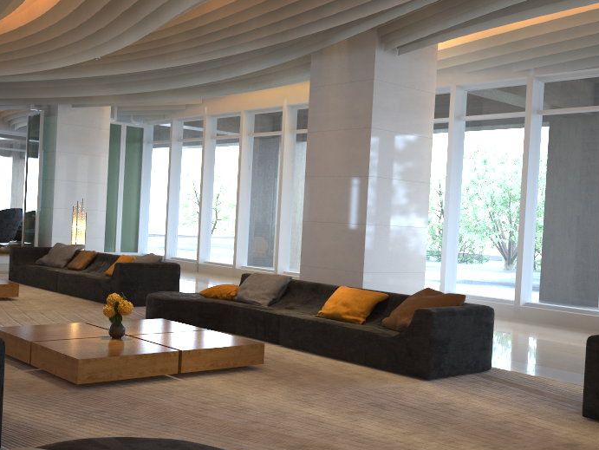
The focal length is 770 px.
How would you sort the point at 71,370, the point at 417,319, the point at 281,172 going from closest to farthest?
the point at 71,370, the point at 417,319, the point at 281,172

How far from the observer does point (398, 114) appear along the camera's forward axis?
33.6ft

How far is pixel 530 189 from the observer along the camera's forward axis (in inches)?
432

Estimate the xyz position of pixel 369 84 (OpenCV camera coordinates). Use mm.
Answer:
(911, -1816, 9951)

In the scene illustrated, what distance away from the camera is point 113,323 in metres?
6.17

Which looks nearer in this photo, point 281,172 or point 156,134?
point 281,172

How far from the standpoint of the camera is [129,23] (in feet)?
32.4

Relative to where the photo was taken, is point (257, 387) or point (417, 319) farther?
point (417, 319)

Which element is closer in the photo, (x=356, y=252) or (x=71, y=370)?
(x=71, y=370)

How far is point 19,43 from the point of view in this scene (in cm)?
1250

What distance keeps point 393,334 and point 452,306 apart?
0.57m

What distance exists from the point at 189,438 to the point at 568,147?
8113 millimetres

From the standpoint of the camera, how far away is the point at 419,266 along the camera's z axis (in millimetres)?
10636

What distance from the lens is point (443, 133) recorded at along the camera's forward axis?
1238 cm

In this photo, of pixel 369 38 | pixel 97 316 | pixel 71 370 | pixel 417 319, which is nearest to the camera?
pixel 71 370

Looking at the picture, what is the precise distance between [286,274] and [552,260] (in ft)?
18.8

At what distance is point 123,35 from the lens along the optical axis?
1073 centimetres

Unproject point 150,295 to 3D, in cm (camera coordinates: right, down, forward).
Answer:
(-167, 79, 870)

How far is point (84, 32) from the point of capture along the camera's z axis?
1098cm

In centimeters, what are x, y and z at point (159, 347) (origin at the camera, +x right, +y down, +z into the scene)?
(-106, 93, 586)

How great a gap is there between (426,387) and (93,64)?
30.6ft

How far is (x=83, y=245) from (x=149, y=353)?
7.60m

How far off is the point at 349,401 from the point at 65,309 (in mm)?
5317
